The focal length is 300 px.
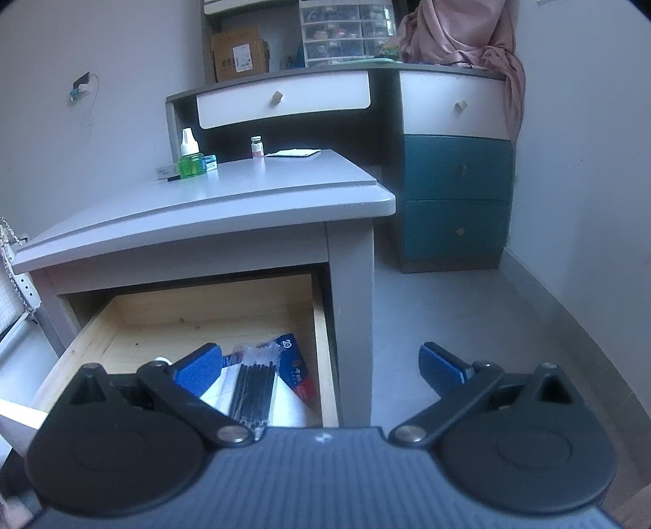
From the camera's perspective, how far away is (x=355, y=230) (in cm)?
25.5

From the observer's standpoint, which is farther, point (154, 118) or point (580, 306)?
point (154, 118)

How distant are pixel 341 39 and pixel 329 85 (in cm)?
38.5

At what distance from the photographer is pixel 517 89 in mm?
690

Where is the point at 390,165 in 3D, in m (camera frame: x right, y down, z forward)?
(0.269, -0.432, 1.127)

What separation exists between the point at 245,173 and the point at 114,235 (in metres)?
0.174

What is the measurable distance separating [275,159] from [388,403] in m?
0.563

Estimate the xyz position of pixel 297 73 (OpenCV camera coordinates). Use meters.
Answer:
(-0.074, -0.610, 0.769)

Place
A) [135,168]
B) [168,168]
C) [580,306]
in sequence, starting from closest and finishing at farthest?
1. [168,168]
2. [580,306]
3. [135,168]

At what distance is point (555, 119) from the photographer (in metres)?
0.593

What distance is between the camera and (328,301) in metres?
0.323

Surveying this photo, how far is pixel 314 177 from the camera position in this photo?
259 mm

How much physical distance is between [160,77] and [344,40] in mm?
1008

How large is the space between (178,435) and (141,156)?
1835 mm

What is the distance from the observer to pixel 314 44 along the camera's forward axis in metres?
0.944

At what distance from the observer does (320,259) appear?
26.5 centimetres

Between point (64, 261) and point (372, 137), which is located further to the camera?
point (372, 137)

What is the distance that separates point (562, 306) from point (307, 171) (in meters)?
0.842

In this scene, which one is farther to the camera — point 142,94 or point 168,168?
point 142,94

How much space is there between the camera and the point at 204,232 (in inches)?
8.73

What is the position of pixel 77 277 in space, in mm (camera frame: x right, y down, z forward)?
(-266, 3, 251)

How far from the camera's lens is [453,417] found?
6.3cm

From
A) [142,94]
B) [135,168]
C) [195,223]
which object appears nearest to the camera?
[195,223]
